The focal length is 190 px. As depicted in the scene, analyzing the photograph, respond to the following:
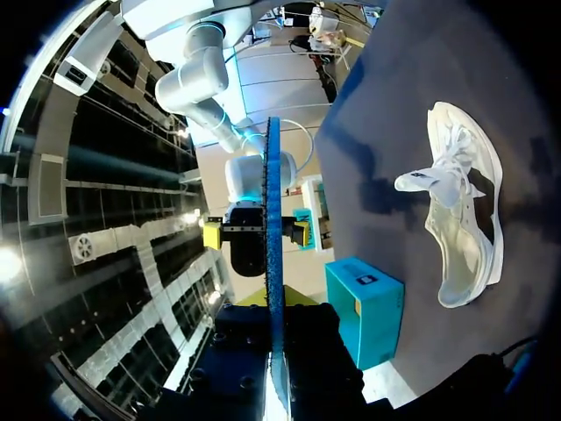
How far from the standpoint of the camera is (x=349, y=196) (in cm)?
70.4

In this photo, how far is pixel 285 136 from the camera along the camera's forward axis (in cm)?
209.9

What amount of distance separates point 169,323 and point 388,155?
21.800 ft

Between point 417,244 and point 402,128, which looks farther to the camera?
point 417,244

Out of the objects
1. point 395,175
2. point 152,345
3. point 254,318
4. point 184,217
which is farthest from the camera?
point 184,217

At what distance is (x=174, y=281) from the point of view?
16.872 feet

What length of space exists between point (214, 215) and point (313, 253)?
1.47 meters

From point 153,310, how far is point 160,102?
5888mm

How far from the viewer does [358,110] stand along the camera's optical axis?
471 mm

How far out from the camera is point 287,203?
2.36m

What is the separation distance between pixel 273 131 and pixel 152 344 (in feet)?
20.73

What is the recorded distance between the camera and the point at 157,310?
13.564 feet

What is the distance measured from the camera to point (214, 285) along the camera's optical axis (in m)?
7.13

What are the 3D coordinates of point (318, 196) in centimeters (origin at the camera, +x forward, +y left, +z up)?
(206.2, -45.1, 20.5)

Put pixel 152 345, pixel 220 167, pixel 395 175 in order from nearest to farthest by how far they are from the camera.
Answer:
1. pixel 395 175
2. pixel 220 167
3. pixel 152 345

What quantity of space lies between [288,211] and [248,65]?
7.207ft

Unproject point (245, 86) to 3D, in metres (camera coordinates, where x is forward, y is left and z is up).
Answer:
(2.024, 0.441, 1.724)

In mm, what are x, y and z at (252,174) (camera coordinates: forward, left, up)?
(430, 63, 97)

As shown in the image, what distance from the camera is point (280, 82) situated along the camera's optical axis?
205.4 cm

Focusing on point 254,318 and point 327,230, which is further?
point 327,230

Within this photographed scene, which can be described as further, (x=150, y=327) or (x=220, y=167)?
(x=150, y=327)

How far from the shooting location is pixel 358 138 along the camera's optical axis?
1.729 feet

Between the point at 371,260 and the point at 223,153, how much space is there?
2.04m
